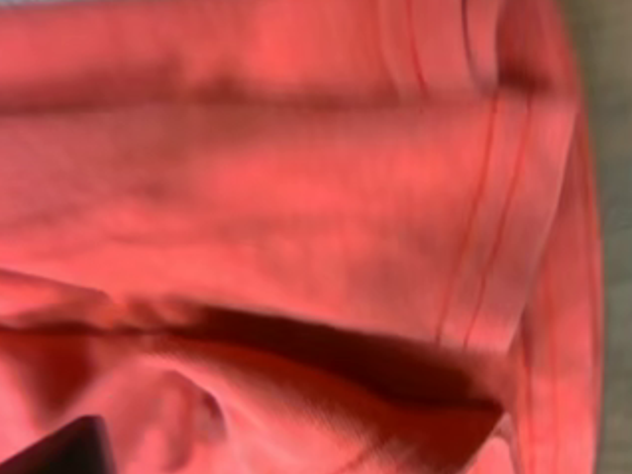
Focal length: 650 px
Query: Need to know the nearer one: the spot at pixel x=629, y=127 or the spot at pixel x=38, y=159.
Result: Closer: the spot at pixel x=629, y=127
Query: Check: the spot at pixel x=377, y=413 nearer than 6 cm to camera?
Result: no
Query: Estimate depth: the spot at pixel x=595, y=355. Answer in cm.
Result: I'd say 13.6 cm.
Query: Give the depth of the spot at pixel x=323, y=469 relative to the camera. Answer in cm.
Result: It's about 14.7 cm away.
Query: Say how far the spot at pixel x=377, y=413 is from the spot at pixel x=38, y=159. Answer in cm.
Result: About 9.5 cm, straight-line.
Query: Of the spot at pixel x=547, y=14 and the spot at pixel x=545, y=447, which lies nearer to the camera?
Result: It looks like the spot at pixel x=547, y=14 is nearer.
